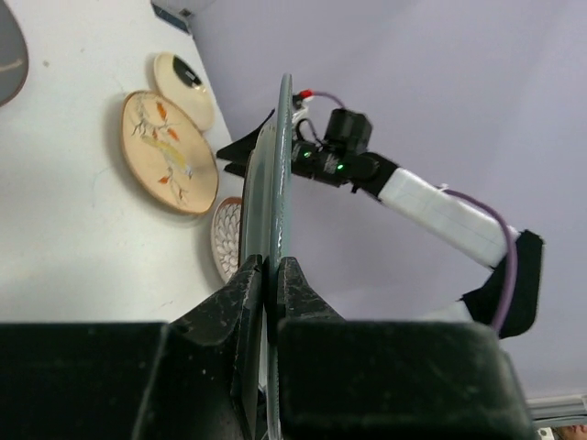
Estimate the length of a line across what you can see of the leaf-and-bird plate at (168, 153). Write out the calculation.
Real size ≈ 19.8 cm
Edges: (127, 97), (207, 211)
Apparent size = √((207 - 127)² + (211 - 97)²) = 139 px
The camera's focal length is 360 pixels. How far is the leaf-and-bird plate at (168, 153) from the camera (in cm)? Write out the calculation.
Distance from the camera = focal length · real size / apparent size = 360 · 19.8 / 139 = 51.3 cm
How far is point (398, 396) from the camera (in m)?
0.03
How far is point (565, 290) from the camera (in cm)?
63.8
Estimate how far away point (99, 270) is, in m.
0.40
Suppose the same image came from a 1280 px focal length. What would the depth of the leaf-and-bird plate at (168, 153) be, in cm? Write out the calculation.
Distance from the camera = focal length · real size / apparent size = 1280 · 19.8 / 139 = 182.3 cm
